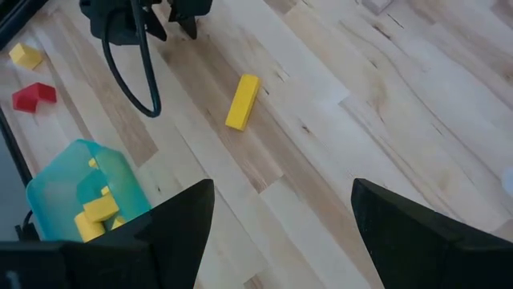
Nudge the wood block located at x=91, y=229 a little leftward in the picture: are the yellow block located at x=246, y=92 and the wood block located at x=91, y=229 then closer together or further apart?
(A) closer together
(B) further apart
B
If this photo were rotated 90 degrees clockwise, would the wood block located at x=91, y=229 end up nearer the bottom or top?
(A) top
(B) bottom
A
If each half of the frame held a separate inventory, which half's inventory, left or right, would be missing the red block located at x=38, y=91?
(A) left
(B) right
B
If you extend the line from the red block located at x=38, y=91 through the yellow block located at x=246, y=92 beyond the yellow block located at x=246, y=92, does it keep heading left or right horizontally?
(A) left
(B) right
B
